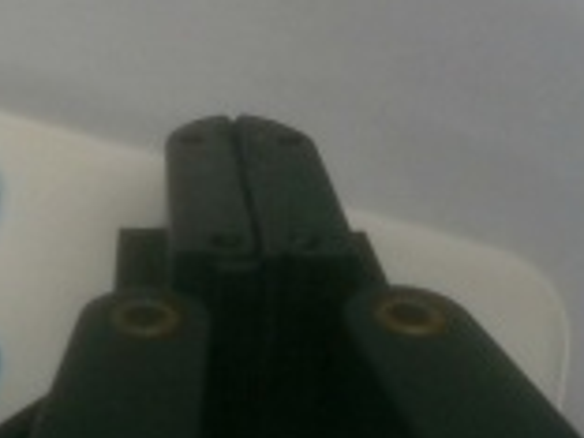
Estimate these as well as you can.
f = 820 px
Estimate how far from the lens point (200,84) is.
15.1 cm
Find which of point (398,155) and point (58,323) lies farther from the camera.
point (398,155)
Give me the direct distance from point (496,43) to point (398,155).
3.0 cm
depth of point (39,256)
11.0 cm
